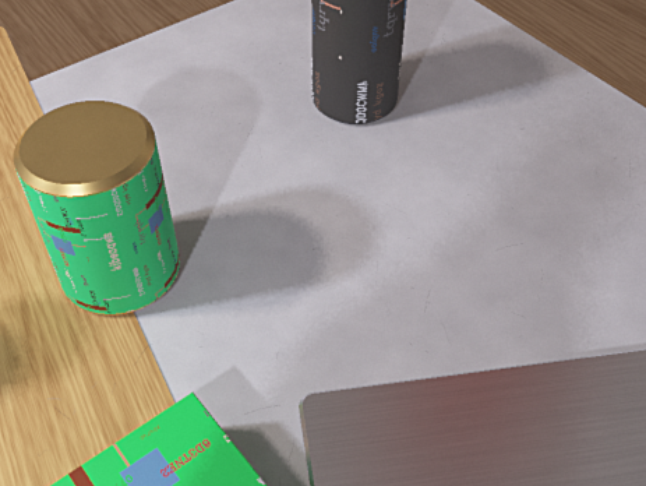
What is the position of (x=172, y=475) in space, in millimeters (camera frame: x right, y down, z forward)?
(-70, 108, 373)

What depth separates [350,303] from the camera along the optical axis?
48.7 centimetres

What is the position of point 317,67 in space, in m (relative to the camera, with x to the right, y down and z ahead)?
(-0.004, -0.126, 0.571)

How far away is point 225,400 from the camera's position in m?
0.443

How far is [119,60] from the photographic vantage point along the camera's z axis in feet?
2.116

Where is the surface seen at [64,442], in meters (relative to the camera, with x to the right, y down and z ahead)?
(-0.138, 0.106, 0.425)

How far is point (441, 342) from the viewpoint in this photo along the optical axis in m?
0.469

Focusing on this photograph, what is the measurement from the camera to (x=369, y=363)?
459 millimetres

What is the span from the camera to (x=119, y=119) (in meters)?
0.429

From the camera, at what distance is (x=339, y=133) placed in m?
0.588

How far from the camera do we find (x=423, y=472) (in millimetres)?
403

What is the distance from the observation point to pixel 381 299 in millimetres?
489
